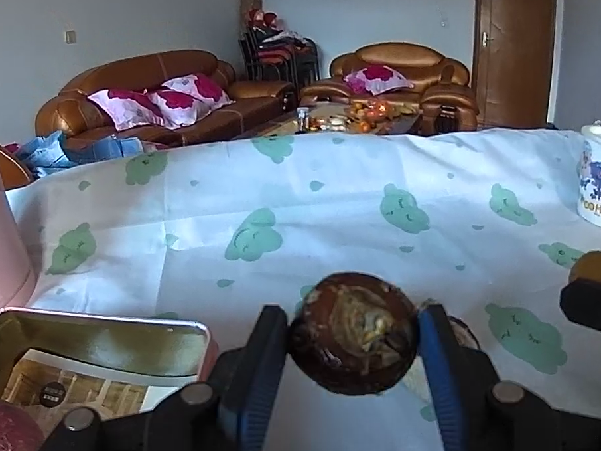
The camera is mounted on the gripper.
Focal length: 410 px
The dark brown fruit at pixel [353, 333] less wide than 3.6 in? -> yes
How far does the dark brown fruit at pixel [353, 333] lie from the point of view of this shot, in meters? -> Somewhere near 0.110 m.
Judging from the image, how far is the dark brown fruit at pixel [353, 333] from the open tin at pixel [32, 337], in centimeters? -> ~21.6 cm
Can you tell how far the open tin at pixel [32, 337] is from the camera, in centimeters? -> Around 18.4 cm.
